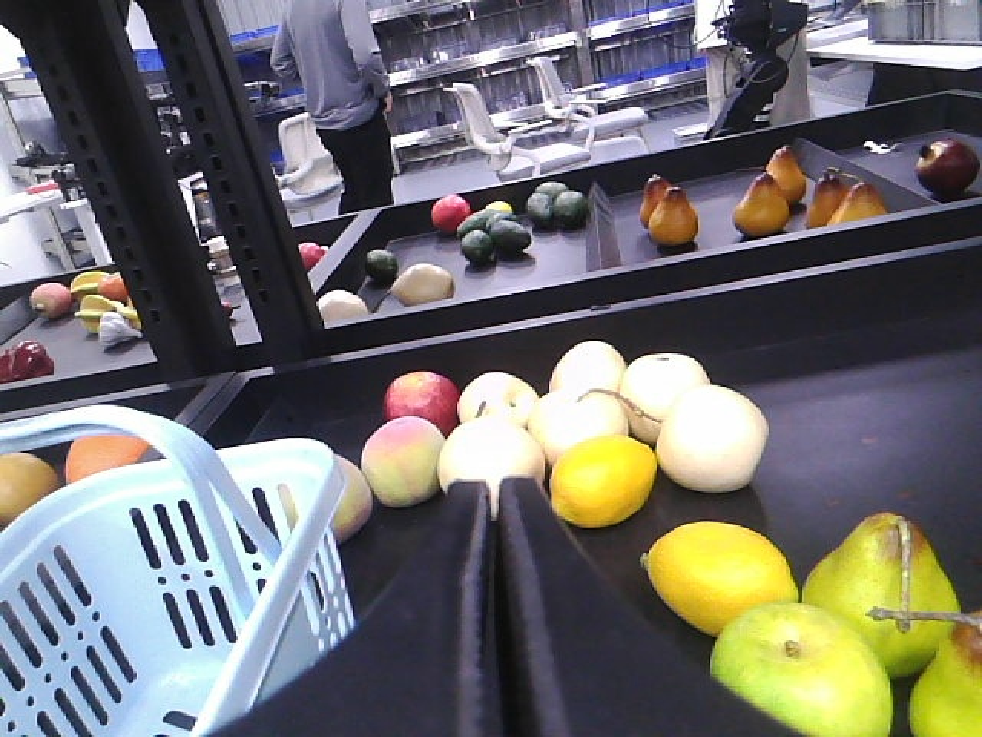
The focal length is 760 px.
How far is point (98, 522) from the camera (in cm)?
48.3
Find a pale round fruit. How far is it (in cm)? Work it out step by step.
Position in the image: (714, 430)
Edge pixels: (695, 490), (729, 388)
Size in pixels = √((729 − 695)² + (490 − 388)²) = 108 px
Real size ≈ 8.1 cm
Distance = focal length × real size ÷ size in pixels = 760 × 8.1 ÷ 108 = 57.0 cm
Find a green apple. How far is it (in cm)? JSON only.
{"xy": [792, 659], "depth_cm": 34.8}
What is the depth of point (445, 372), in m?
0.830
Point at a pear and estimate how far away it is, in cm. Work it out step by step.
Position in the image: (761, 214)
Edge pixels: (741, 231), (782, 190)
Size in pixels = √((782 − 741)² + (231 − 190)²) = 58 px
Real size ≈ 7.9 cm
Distance = focal length × real size ÷ size in pixels = 760 × 7.9 ÷ 58 = 103.5 cm
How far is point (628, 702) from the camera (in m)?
0.064
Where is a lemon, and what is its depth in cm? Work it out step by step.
Position in the image: (711, 568)
Edge pixels: (660, 596), (777, 547)
Size in pixels = √((777 − 660)² + (596 − 547)²) = 127 px
Real size ≈ 7.4 cm
Distance = focal length × real size ÷ size in pixels = 760 × 7.4 ÷ 127 = 44.3 cm
